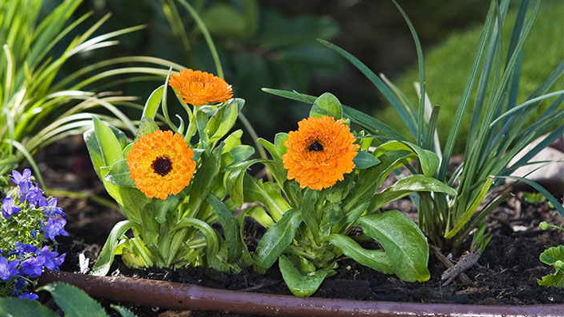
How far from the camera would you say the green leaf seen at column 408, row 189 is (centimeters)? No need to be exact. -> It's 86 cm away.
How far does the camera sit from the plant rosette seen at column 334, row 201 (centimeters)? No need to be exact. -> It's 85 cm away.
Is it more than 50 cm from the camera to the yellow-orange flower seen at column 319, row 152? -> yes
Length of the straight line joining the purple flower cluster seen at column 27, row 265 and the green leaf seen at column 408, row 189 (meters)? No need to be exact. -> I get 0.34 m.
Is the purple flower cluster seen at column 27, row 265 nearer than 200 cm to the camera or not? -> yes
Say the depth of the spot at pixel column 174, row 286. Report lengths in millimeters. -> It's about 845 mm away.
